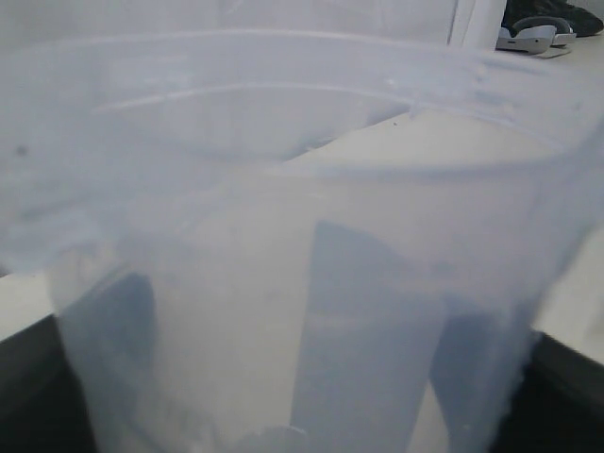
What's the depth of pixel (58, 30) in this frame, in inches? 11.7in
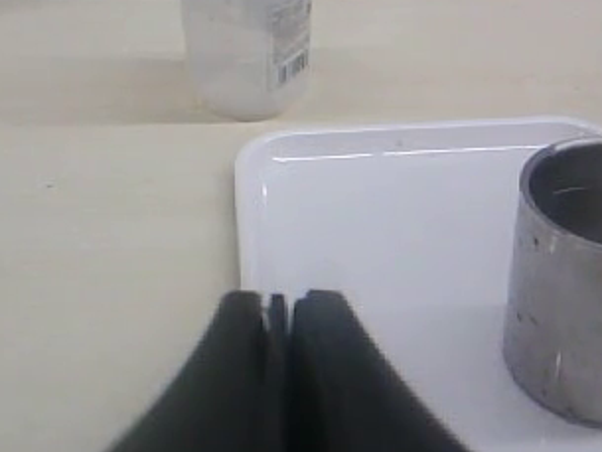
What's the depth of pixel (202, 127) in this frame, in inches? 20.7in
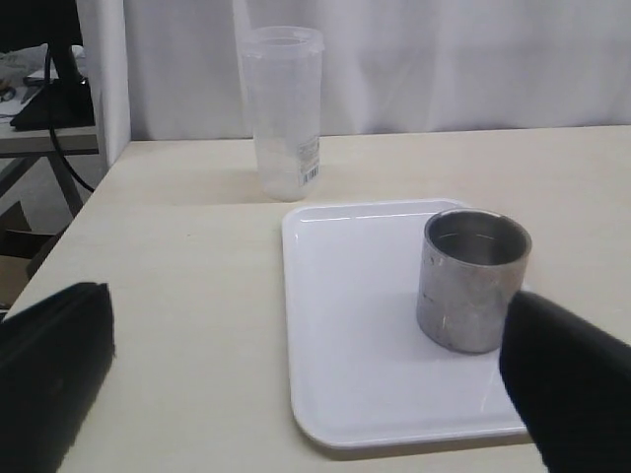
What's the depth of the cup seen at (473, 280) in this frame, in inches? 12.6in
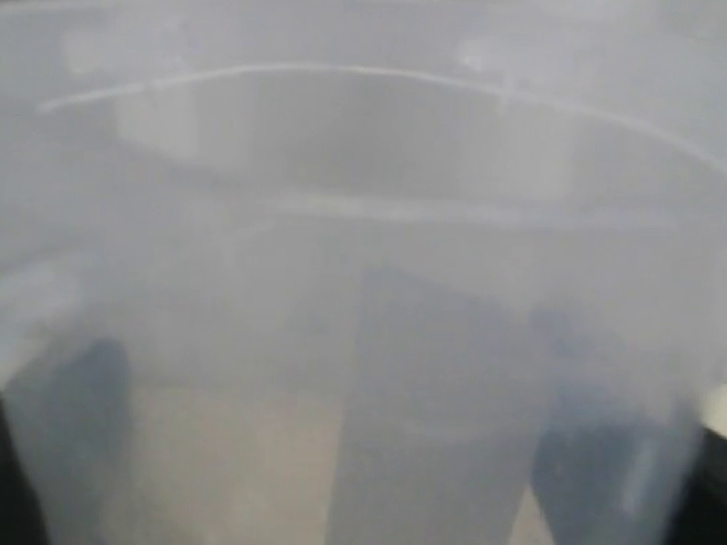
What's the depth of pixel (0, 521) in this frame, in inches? 2.9in
